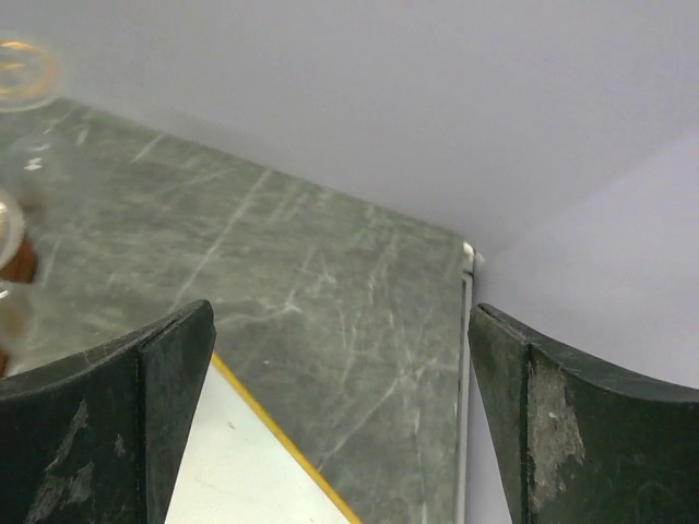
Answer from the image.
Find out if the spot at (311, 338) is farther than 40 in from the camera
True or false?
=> False.
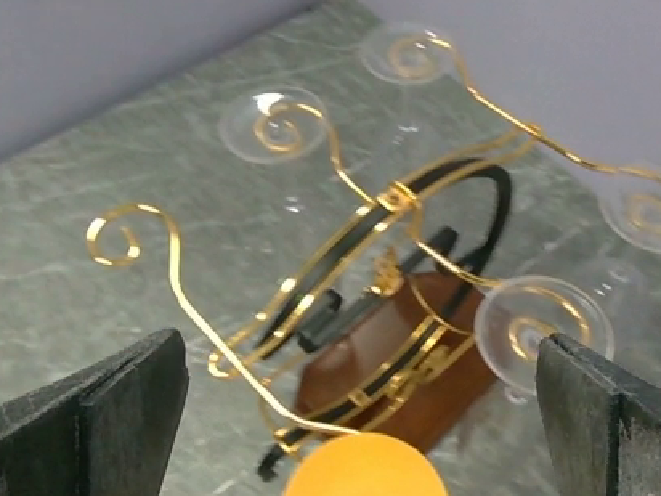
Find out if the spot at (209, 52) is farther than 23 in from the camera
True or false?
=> True.
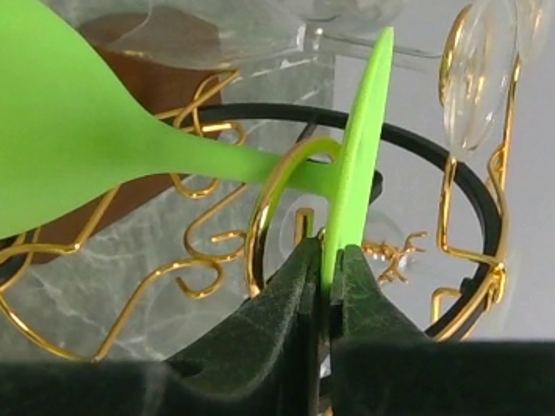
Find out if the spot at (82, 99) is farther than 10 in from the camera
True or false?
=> False.
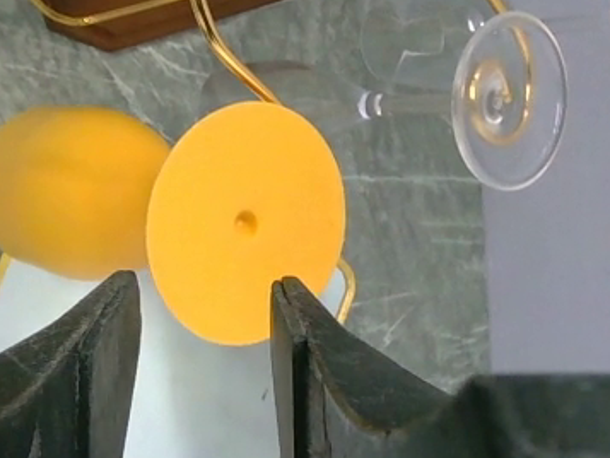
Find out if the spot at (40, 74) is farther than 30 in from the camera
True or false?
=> False.
